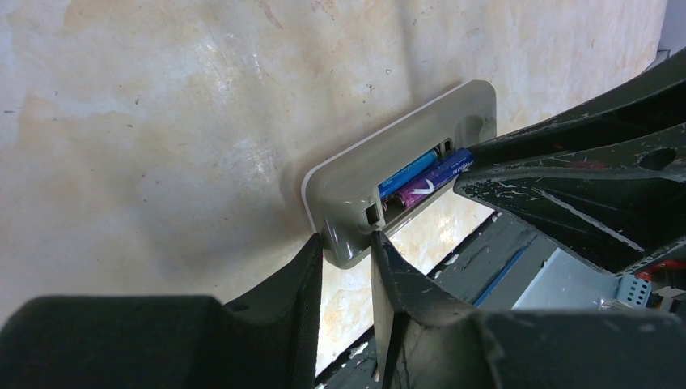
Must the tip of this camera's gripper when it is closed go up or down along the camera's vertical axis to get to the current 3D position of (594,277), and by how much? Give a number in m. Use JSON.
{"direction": "down", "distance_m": 0.116}

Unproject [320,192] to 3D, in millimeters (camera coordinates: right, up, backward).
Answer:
(-11, 1, -135)

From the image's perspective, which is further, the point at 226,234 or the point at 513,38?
the point at 513,38

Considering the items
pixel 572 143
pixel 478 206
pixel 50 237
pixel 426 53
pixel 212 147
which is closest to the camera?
pixel 50 237

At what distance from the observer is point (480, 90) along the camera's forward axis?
0.189 meters

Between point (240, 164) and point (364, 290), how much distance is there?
103 millimetres

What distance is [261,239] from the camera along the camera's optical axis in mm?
140

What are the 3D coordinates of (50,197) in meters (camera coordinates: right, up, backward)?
(-0.080, -0.001, -0.093)

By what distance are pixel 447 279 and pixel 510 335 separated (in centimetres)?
22.4

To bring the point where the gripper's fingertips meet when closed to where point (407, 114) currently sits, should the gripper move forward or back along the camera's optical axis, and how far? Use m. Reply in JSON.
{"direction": "forward", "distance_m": 0.031}

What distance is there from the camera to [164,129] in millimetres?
107

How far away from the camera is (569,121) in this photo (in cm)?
14.5

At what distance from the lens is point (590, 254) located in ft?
0.512

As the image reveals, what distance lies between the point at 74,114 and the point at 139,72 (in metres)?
0.020

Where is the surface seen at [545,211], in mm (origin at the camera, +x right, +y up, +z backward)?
(91, -8, -160)

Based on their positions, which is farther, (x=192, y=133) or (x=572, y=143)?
(x=572, y=143)

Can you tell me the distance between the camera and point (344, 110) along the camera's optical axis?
0.153 meters

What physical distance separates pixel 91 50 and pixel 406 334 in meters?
0.106

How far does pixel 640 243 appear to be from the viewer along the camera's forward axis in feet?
0.452

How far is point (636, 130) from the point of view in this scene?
0.444 feet

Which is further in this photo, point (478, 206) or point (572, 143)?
point (478, 206)

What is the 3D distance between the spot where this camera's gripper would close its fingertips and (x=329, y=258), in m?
0.012

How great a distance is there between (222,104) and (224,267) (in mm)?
60

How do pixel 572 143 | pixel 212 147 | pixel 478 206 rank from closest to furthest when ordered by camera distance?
pixel 212 147 < pixel 572 143 < pixel 478 206

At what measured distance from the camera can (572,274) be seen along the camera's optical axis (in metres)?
0.465

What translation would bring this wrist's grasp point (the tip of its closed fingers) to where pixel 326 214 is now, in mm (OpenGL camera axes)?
(-9, 12, 12)
